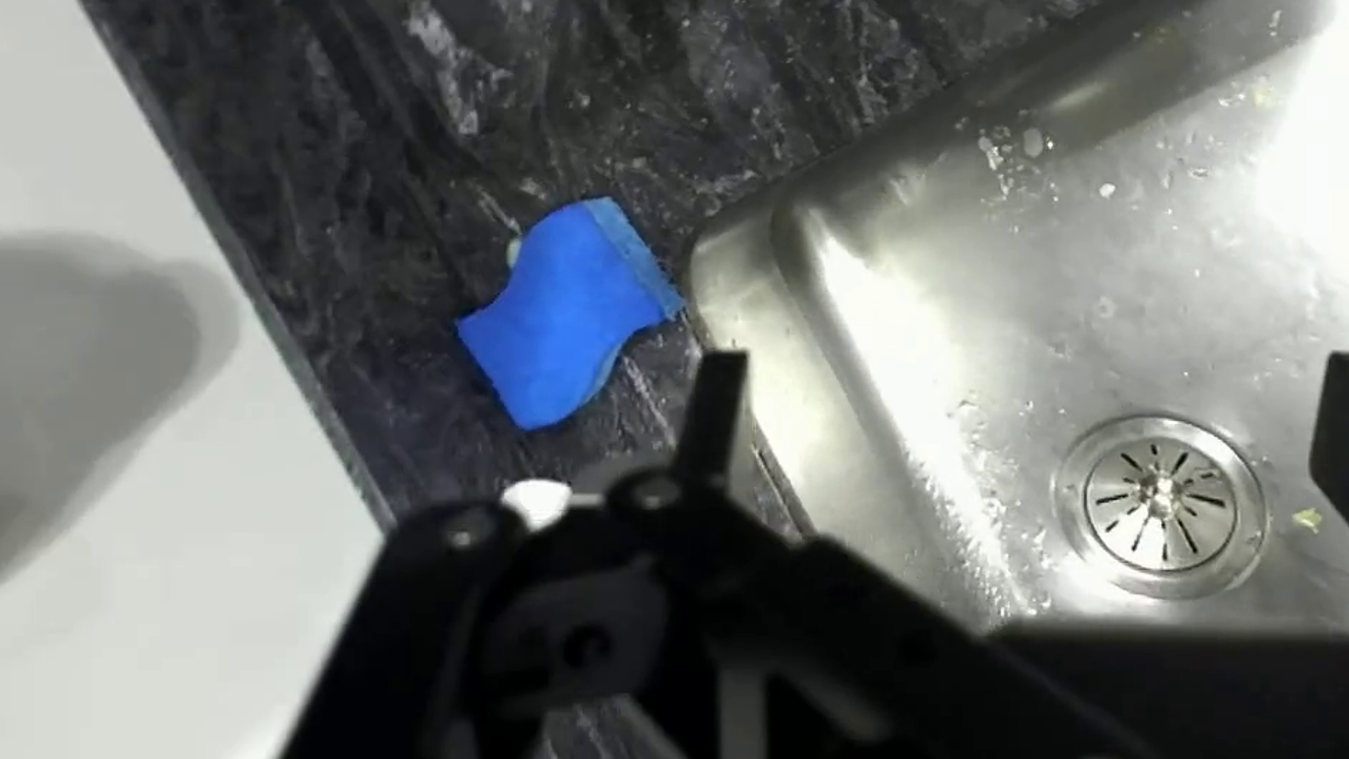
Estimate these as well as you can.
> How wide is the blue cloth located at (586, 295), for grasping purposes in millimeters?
68
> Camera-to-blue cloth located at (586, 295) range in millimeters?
498
